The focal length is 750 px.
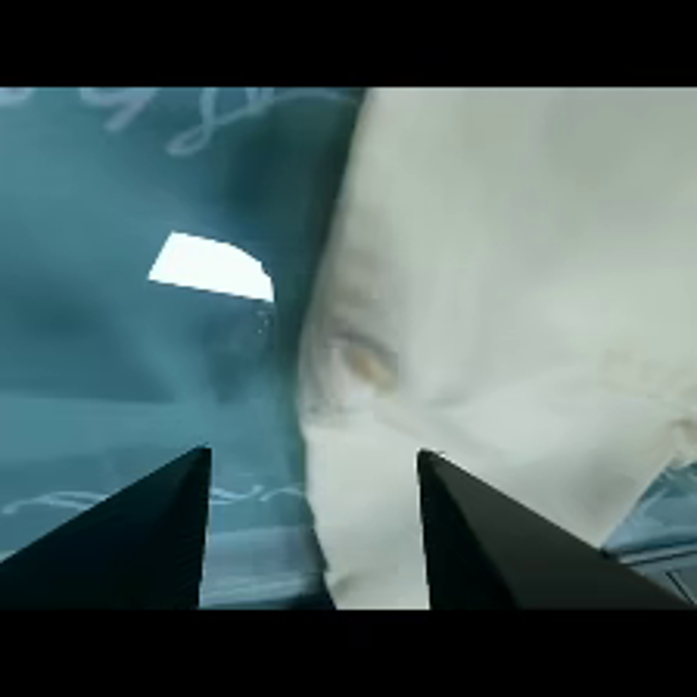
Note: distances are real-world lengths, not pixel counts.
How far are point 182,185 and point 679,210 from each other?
150mm

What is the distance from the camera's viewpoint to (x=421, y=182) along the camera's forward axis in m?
0.162

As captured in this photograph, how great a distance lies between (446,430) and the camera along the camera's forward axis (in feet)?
0.815

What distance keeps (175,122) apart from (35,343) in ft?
0.176

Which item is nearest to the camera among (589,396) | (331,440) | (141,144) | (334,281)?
(141,144)

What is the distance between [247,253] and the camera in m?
0.155

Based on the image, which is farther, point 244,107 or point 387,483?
point 387,483

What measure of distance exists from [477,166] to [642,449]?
0.226 meters

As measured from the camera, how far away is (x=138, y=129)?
0.126 m

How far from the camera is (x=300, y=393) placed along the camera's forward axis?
19.8 cm

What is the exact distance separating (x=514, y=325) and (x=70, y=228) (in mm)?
134

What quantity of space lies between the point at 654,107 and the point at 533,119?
39mm

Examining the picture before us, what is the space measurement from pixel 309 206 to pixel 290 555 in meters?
0.150

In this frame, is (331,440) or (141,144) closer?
(141,144)

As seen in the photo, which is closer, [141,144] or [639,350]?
[141,144]

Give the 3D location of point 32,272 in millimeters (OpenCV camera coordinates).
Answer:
(-53, -16, 137)

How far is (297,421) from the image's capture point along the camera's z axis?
0.207 meters

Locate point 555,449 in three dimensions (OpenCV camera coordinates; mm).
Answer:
(93, 36, 300)

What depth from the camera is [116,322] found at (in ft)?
0.504

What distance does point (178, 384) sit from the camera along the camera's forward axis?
175 millimetres

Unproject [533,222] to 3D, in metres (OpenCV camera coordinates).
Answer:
(0.053, -0.035, 0.189)

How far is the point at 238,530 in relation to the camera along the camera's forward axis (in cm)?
23.6

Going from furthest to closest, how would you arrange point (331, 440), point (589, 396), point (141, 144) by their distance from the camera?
point (589, 396), point (331, 440), point (141, 144)
